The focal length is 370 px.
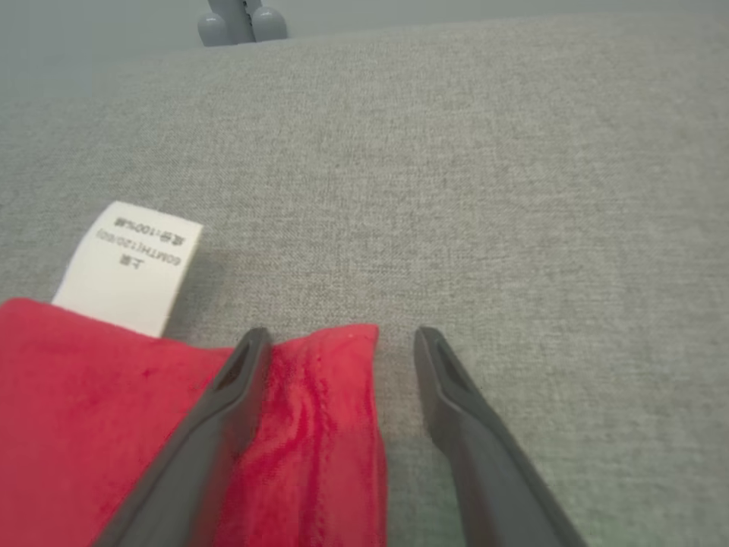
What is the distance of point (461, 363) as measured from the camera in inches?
3.46

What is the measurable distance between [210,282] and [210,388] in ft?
0.136

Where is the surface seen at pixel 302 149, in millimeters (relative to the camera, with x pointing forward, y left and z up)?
(141, 23, 46)

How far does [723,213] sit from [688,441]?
7.0 cm

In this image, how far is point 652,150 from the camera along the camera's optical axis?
0.128 metres

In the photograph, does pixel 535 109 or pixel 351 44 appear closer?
pixel 535 109

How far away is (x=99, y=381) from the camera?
87 mm

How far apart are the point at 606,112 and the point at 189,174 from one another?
5.95 inches

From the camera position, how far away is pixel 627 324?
97 mm

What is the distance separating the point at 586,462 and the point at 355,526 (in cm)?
5.2

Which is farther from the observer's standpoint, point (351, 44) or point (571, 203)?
point (351, 44)

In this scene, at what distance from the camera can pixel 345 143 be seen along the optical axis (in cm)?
14.0

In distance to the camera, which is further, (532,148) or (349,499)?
(532,148)

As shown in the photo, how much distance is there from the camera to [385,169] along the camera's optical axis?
13.1 centimetres

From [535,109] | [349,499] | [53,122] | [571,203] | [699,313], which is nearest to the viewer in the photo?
[349,499]

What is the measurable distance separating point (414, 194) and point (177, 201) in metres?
0.082

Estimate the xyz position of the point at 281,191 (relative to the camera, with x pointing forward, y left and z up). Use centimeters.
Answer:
(12.9, 2.9, 2.8)

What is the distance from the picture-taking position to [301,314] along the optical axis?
103 millimetres

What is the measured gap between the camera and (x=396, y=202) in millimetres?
123

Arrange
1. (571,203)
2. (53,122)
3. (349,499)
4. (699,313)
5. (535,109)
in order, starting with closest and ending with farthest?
(349,499)
(699,313)
(571,203)
(535,109)
(53,122)

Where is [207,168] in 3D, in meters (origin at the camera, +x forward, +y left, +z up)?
(0.139, 0.059, 0.040)

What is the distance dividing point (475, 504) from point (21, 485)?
9.9cm

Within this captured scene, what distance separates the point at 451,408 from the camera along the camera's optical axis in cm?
7.8
